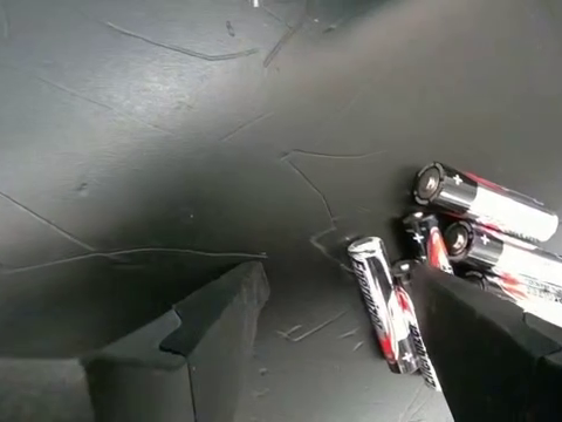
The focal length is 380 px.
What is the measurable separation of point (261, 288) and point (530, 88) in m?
0.110

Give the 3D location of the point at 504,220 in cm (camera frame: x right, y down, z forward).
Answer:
(6.7, 0.3, 11.1)

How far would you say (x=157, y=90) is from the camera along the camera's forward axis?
9.4 centimetres

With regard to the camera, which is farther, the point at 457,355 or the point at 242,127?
the point at 242,127

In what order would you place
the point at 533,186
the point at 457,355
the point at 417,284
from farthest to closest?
the point at 533,186 > the point at 417,284 > the point at 457,355

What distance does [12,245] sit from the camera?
9.0 centimetres

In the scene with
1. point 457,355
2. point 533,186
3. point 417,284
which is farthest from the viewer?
point 533,186

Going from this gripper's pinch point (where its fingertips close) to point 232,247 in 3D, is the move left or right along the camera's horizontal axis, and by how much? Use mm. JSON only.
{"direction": "left", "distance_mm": 28}

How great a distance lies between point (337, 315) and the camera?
0.113 m

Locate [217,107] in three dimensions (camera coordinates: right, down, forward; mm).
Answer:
(-16, -27, 98)

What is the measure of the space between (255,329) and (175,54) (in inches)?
2.87

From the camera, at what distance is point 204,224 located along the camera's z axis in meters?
0.100

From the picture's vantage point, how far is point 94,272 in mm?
94

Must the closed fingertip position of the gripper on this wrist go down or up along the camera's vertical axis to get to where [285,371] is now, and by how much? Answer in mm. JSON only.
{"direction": "down", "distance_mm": 27}

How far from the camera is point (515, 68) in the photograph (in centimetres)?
12.0

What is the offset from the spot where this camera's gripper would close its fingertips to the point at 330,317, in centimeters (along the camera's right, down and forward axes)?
(0.0, 1.2, 0.4)

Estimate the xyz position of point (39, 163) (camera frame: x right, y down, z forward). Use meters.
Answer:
(-0.055, -0.011, 0.089)

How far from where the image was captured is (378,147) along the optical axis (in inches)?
4.36

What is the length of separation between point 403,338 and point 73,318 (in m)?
0.089

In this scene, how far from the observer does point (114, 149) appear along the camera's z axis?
9.3 centimetres

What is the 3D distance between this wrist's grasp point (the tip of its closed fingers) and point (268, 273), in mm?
19

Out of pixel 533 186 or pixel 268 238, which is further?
pixel 533 186

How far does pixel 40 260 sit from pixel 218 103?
5.7cm

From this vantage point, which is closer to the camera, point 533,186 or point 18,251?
point 18,251

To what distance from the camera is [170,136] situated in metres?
0.096

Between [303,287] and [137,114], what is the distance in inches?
2.50

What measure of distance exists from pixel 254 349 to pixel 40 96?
0.083m
